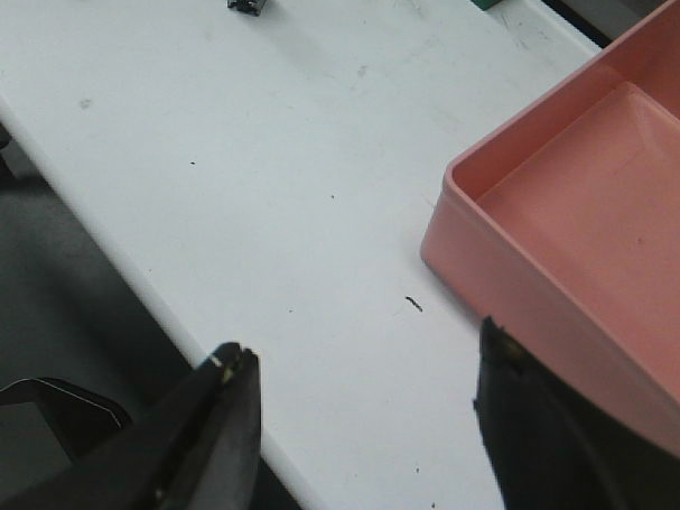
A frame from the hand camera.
> Is the pink bin at x=574, y=226 left or right of the gripper, and by how much? (in millimeters) Roughly is fine. Count right as positive.
167
> By how much should the gripper move forward to bring its tips level with the pink bin at x=574, y=226? (in millimeters) Roughly is fine.
312
